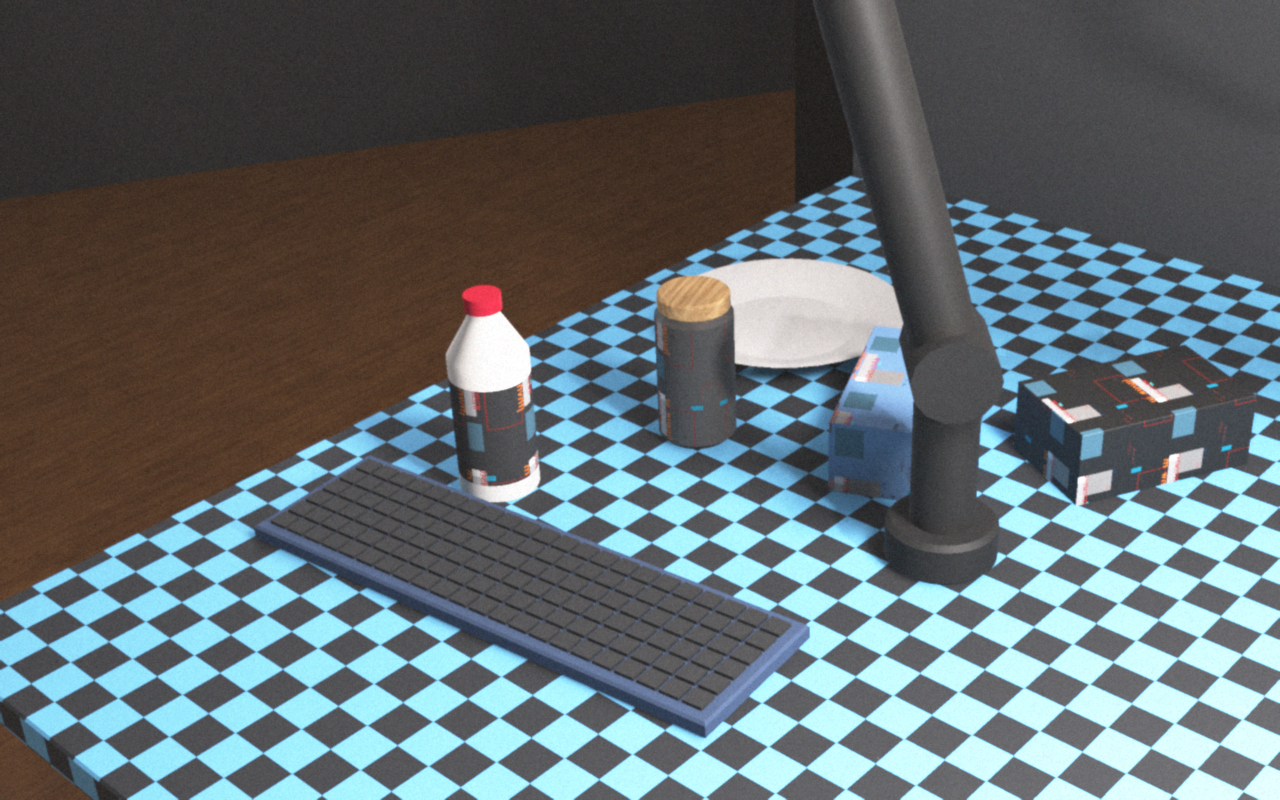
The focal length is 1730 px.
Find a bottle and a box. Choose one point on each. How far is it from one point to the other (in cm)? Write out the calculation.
Bottle: at (492, 402), depth ≈ 136.2 cm
Box: at (1133, 423), depth ≈ 134.5 cm
Gap in the image plane ≈ 50.0 cm
Depth gap = 136.2 − 134.5 = 1.7 cm
Distance = √(gap in the image plane² + depth gap²) = √(50.0² + 1.7²) = 50.0 cm
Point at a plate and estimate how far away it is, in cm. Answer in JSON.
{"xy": [804, 311], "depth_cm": 167.4}
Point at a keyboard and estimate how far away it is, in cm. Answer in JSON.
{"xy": [540, 592], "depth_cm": 126.5}
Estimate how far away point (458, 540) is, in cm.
133.0
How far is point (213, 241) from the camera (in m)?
4.15
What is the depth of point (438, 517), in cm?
136.0
